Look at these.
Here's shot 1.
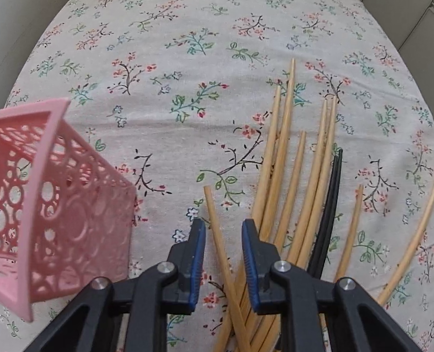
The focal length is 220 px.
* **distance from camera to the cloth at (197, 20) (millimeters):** 205
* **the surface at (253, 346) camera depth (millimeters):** 111
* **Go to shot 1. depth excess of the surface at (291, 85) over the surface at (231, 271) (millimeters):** 42
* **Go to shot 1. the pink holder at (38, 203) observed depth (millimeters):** 51
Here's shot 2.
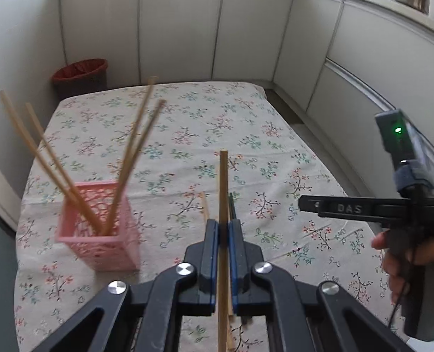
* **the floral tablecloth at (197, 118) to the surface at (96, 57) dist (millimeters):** 723
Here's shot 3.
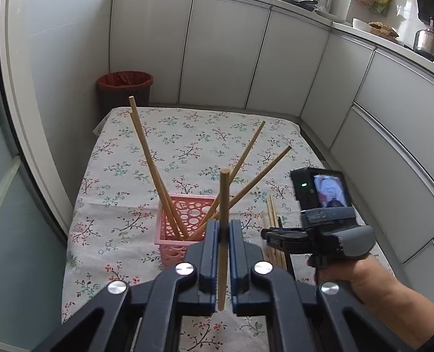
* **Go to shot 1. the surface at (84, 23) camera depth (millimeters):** 212
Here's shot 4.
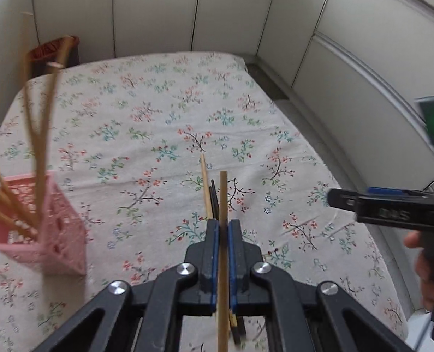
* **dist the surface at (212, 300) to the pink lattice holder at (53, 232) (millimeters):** 148
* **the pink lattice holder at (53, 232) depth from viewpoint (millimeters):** 137
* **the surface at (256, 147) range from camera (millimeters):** 345
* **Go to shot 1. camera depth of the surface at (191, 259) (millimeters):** 86
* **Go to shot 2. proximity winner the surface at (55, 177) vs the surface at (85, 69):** surface at (55, 177)
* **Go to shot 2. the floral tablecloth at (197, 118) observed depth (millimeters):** 476
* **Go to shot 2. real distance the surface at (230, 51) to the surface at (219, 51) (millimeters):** 61
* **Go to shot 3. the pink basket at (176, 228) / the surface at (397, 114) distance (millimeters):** 904
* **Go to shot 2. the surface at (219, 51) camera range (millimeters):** 974
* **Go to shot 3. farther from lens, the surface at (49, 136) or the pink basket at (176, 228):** surface at (49, 136)
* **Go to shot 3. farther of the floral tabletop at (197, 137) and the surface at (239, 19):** surface at (239, 19)
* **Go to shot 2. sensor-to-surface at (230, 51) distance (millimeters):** 992
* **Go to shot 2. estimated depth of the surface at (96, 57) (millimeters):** 778
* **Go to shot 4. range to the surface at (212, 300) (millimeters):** 71
